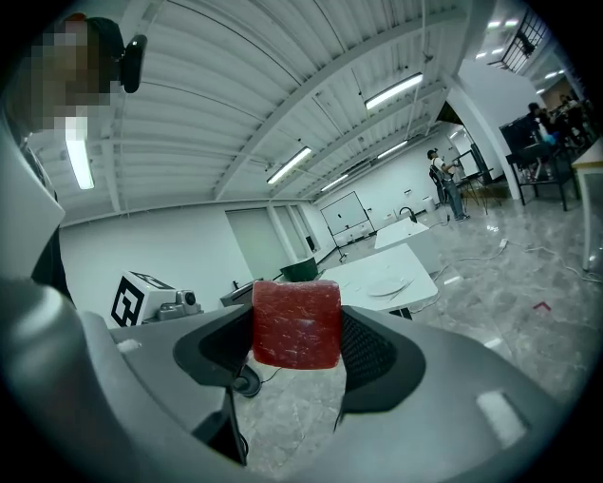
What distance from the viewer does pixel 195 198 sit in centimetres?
255.0

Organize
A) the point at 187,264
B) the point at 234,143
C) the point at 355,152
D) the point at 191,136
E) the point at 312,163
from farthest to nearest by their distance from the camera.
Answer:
1. the point at 355,152
2. the point at 312,163
3. the point at 187,264
4. the point at 234,143
5. the point at 191,136

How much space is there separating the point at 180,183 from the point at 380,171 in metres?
6.008

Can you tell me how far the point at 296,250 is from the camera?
4945mm

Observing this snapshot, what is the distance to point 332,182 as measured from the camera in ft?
15.801

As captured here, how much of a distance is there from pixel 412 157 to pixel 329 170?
3.217 metres

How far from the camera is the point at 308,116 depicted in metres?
2.040

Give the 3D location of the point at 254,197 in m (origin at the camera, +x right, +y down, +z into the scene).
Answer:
(-1.375, -1.278, 3.925)

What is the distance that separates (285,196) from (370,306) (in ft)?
15.401

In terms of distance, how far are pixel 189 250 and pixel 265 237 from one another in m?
2.206

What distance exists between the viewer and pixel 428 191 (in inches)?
161.06

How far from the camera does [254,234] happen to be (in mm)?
3983

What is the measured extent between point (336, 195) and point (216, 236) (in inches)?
158.24

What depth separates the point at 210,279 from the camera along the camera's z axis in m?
2.572

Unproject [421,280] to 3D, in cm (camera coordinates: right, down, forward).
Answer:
(48.8, 15.9, 47.8)

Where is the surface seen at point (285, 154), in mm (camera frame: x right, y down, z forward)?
(-364, -1973, 2935)

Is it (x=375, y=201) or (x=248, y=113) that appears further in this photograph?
(x=375, y=201)

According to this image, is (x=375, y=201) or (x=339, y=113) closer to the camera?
(x=339, y=113)

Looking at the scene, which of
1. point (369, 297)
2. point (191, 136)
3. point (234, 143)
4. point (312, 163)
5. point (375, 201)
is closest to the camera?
point (369, 297)

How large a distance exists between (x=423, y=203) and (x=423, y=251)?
431.1cm

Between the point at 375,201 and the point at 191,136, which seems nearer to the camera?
the point at 191,136

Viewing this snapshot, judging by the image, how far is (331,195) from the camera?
4.942 metres

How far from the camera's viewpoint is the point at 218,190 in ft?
9.073
